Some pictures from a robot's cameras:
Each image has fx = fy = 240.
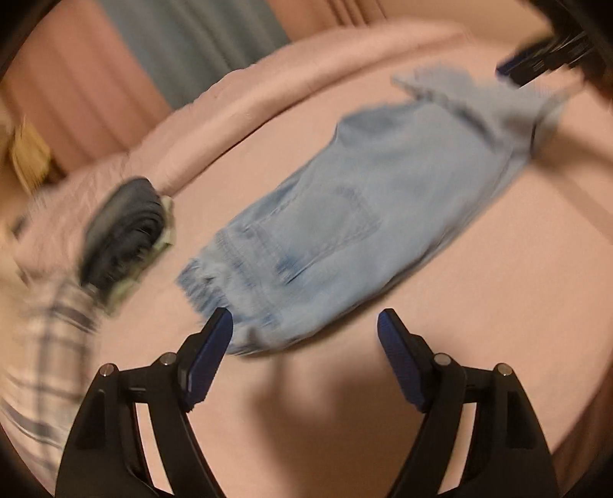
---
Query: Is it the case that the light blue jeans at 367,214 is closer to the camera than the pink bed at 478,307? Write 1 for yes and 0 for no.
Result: 0
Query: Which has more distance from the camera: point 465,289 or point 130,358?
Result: Between point 465,289 and point 130,358, the one that lies farther from the camera is point 130,358.
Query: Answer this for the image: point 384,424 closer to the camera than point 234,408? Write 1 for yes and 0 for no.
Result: 1
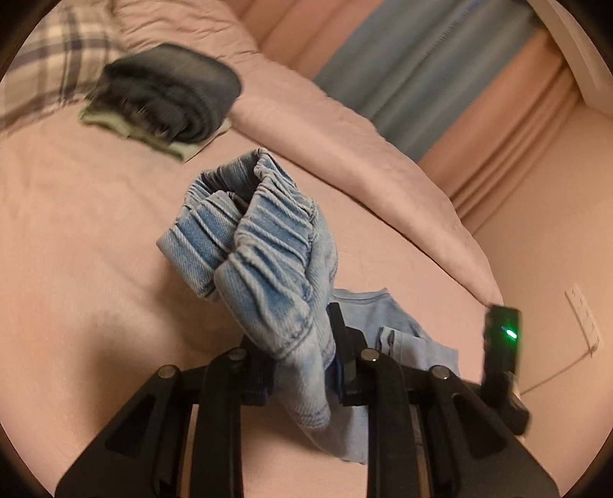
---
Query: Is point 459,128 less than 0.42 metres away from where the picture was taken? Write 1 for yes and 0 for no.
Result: 0
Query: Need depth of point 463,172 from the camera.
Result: The camera sees point 463,172 at a depth of 1.151 metres.
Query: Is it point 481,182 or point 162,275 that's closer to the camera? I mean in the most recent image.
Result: Of point 162,275 and point 481,182, the one nearer the lens is point 162,275.
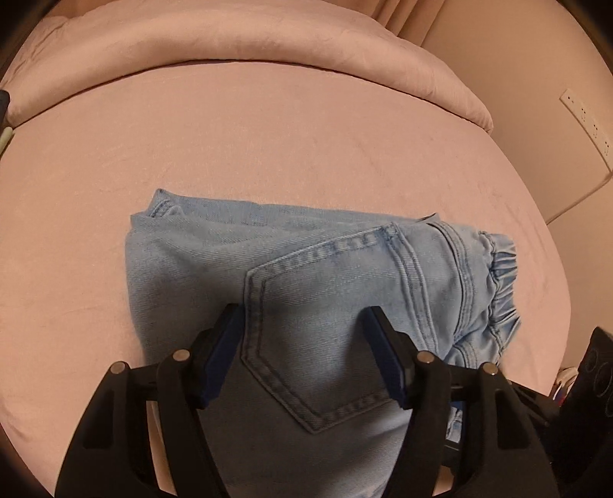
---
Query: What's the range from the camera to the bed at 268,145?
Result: In this image, the depth of the bed at 268,145 is roughly 0.177 metres.
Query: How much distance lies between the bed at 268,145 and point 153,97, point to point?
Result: From the bed at 268,145 to point 153,97 it is 0.153 metres.
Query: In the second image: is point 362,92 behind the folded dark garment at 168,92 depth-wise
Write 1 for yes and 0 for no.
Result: 1
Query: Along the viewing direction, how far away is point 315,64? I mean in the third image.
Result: Measured from the camera, point 315,64 is 0.277 metres away.
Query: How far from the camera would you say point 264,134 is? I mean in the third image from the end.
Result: Seen from the camera, point 264,134 lies at a depth of 0.389 metres.
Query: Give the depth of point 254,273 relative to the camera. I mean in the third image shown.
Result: The distance from the camera to point 254,273 is 0.109 metres.
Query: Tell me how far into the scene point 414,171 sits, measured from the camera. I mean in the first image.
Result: From where the picture was taken, point 414,171 is about 0.168 metres away.
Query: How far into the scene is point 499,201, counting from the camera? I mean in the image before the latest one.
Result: From the lens, point 499,201 is about 1.203 metres away.
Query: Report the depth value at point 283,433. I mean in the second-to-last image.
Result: The camera sees point 283,433 at a depth of 0.131 metres.
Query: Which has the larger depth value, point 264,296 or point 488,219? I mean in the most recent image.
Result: Comparing how far point 264,296 and point 488,219 are from the camera, the farther is point 488,219.
